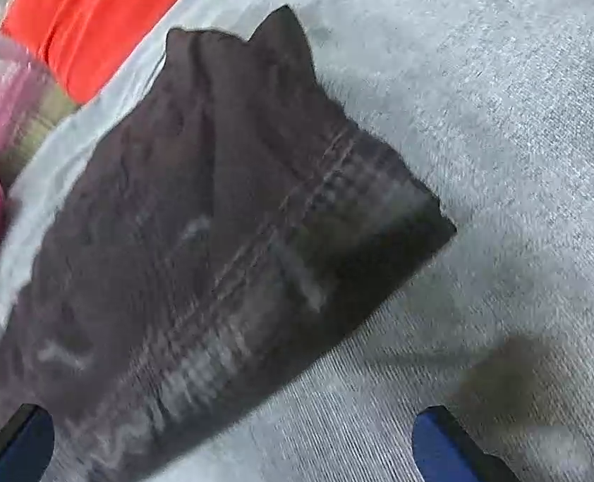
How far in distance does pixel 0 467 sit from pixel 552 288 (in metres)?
0.15

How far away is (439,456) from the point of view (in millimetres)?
89

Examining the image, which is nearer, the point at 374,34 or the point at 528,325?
the point at 528,325

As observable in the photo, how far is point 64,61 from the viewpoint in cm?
60.4

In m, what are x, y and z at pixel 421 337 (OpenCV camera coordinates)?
(0.039, 0.029, 0.130)

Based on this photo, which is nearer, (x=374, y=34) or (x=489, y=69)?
(x=489, y=69)

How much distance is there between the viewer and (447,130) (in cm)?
15.0

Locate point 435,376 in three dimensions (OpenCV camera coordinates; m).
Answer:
(0.043, 0.039, 0.122)

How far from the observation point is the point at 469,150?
14.2 cm

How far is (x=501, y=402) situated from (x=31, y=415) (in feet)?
0.41

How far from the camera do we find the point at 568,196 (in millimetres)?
114

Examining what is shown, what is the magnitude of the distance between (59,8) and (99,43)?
0.424ft

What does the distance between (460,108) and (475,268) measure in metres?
0.06

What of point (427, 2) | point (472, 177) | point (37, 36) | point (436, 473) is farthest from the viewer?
point (37, 36)

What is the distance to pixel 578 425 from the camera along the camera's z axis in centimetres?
8.9

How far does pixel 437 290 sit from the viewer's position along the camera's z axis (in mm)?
133

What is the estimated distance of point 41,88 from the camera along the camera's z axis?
2.574ft

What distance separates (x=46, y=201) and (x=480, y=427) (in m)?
0.55

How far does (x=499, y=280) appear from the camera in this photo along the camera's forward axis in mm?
121

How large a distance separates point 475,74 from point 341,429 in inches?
5.41

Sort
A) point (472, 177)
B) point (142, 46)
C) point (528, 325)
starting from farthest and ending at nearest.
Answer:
point (142, 46)
point (472, 177)
point (528, 325)

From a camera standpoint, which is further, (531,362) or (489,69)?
(489,69)

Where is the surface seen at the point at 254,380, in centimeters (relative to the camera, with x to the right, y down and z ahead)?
(-1.4, 4.8, 14.5)
